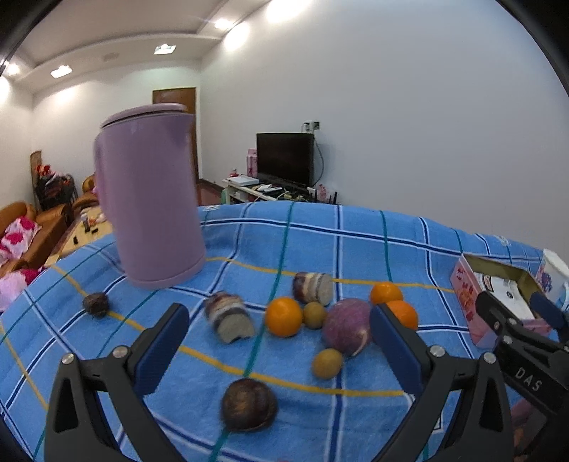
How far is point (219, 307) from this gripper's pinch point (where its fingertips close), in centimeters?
8.7

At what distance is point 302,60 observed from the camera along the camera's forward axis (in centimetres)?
146.3

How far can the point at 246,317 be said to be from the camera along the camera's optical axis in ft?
0.634

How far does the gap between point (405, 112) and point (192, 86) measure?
4086mm

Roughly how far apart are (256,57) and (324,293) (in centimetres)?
285.4

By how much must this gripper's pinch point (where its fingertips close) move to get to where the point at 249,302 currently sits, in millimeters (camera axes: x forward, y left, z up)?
(113, 33, -33)

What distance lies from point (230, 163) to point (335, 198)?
2.064 metres

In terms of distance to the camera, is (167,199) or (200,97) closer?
(167,199)

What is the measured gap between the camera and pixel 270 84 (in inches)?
74.42

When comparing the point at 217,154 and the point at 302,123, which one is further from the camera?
the point at 217,154

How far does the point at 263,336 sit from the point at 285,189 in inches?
71.09

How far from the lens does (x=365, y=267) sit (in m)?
0.294

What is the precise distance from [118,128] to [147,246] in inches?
5.88

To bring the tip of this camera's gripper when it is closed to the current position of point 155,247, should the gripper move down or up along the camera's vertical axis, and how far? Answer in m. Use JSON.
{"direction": "up", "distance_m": 0.029}

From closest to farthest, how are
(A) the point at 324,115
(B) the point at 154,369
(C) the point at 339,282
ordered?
(B) the point at 154,369 < (C) the point at 339,282 < (A) the point at 324,115

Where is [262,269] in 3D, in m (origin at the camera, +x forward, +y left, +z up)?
(0.305, 0.022, -0.038)

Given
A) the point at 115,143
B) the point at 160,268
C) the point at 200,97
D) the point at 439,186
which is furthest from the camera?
the point at 200,97

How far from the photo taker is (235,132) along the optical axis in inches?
106.91

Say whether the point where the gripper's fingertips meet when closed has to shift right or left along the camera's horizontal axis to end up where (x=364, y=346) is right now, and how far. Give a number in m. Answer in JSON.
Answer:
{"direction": "right", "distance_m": 0.072}

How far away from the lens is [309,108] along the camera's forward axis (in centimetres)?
162.5

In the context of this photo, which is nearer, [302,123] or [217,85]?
[302,123]

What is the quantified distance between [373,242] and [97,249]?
46.3cm

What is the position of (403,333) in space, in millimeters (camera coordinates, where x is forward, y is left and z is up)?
(76, -53, -38)

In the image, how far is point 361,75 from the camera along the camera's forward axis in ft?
3.740

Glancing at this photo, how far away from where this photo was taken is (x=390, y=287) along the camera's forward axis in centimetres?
22.7

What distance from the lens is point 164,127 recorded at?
0.195 metres

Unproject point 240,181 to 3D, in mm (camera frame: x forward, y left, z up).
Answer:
(2213, 404, 653)
